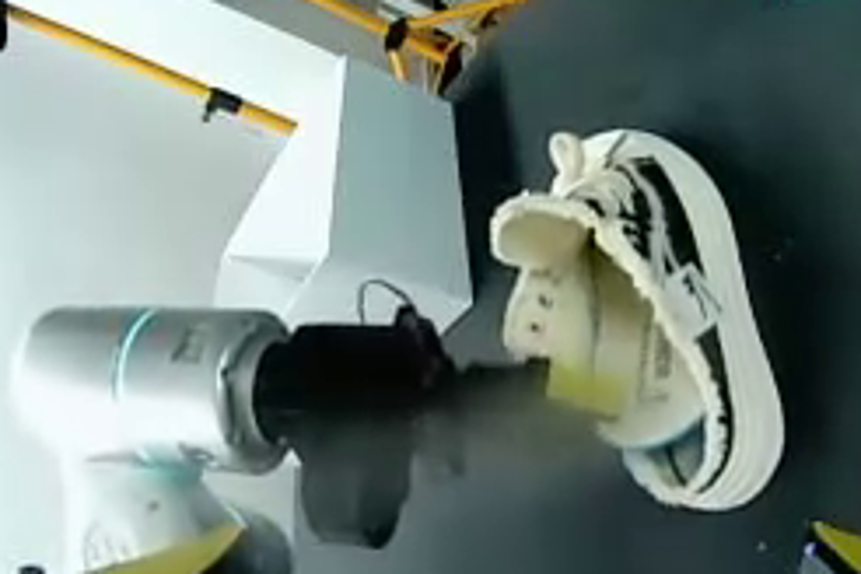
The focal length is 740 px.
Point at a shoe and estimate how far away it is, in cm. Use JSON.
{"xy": [705, 449], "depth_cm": 33.4}
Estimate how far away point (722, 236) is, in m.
0.374
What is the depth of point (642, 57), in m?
0.560
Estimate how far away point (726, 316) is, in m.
0.345
